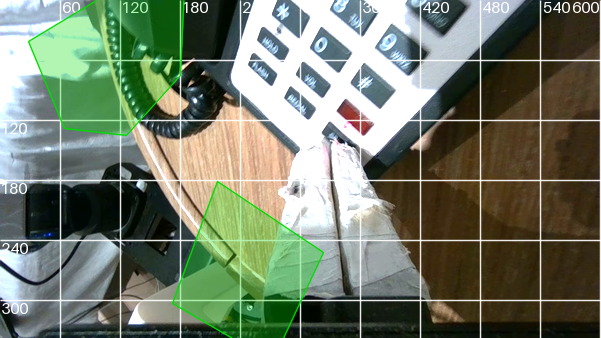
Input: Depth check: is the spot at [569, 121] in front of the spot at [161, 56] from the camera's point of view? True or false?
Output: true
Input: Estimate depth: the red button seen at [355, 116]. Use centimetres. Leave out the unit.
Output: 11.6
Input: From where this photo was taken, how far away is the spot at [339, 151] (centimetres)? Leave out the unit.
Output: 12.0
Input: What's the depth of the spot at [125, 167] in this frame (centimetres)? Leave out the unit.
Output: 56.6
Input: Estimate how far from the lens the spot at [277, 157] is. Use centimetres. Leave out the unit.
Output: 18.4
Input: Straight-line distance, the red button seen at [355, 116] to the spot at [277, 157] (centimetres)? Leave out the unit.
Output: 7.8
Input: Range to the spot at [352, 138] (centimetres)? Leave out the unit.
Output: 12.1
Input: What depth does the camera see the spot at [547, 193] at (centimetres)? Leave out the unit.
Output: 12.4
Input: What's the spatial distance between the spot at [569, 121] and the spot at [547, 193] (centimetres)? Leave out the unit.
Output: 3.0
